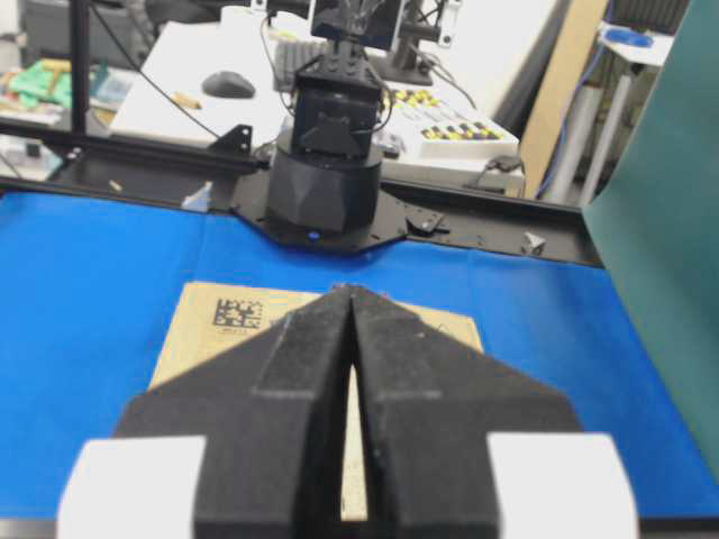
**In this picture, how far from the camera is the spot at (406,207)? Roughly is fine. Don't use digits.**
Ninety-three centimetres.

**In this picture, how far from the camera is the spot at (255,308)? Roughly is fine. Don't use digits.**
Forty-nine centimetres.

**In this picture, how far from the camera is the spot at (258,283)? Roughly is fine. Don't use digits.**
Seventy-two centimetres.

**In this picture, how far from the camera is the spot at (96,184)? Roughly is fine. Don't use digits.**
Eighty-six centimetres.

